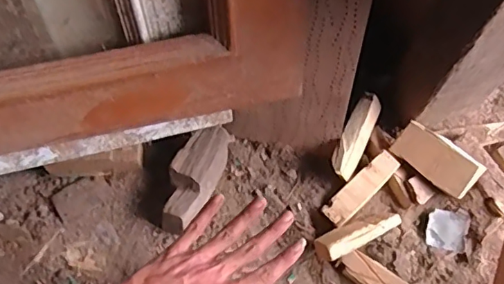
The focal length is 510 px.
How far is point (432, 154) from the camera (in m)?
0.708
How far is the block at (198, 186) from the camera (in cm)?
72.6
